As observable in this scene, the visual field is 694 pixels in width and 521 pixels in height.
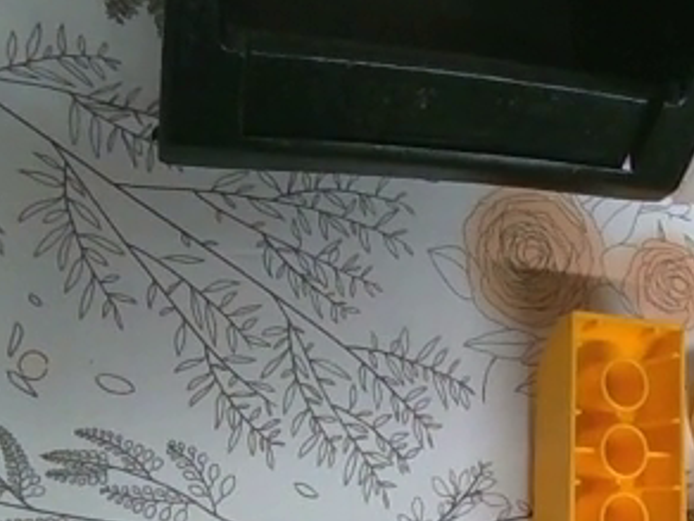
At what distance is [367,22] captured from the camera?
24.2cm

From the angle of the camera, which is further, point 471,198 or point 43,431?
point 471,198

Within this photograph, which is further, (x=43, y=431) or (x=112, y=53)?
(x=112, y=53)

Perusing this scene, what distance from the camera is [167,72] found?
18.0cm

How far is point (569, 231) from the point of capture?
243 mm

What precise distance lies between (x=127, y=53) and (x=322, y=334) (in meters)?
0.078

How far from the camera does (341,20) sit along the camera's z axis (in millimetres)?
240

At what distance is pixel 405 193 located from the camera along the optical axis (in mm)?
234

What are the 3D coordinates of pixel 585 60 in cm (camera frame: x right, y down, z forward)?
(6.4, -5.4, 24.9)

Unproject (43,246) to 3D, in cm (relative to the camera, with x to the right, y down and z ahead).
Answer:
(-6.4, -0.2, 21.0)

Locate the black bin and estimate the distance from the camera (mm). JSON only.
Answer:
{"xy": [424, 115], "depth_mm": 195}

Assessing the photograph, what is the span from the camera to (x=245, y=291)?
21.8 cm

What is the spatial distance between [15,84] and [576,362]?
14.0cm

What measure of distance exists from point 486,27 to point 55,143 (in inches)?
4.40

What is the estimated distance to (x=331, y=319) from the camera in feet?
0.726

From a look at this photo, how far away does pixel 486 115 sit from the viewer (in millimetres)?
198

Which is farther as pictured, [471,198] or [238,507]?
[471,198]

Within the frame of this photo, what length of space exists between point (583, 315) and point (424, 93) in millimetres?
64
